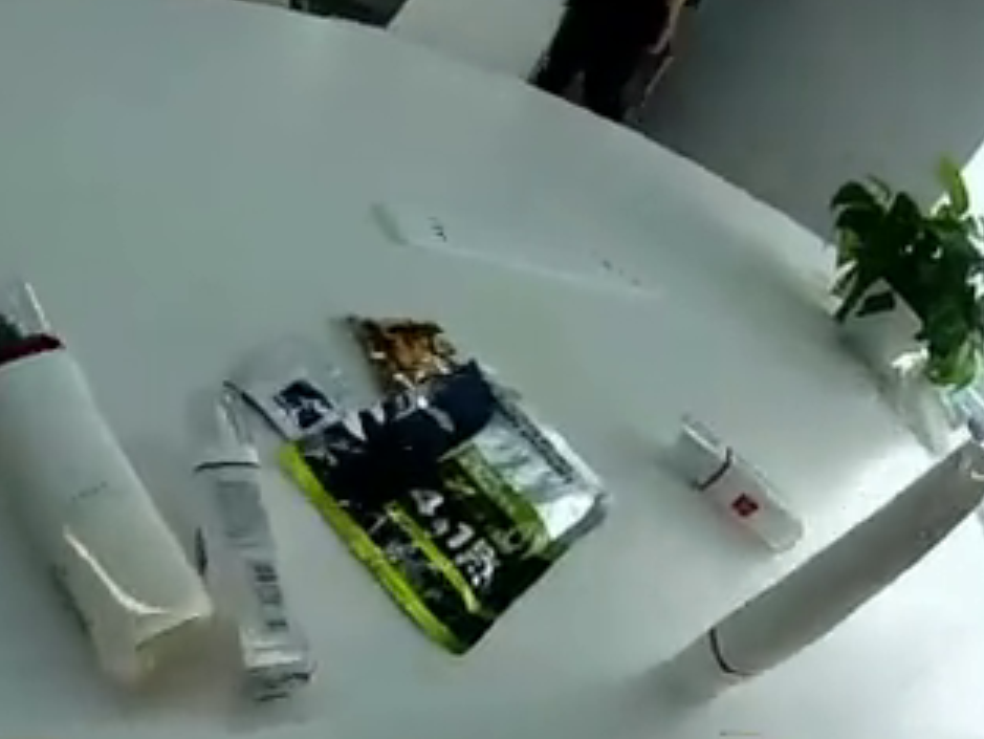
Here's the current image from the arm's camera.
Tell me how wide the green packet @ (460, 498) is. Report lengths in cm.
11.4 cm

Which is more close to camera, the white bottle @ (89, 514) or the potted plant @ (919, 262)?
the white bottle

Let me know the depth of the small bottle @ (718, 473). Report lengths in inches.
16.0 in

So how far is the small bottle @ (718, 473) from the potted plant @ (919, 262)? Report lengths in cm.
74.0 cm

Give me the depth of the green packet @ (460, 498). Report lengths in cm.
31.6 cm

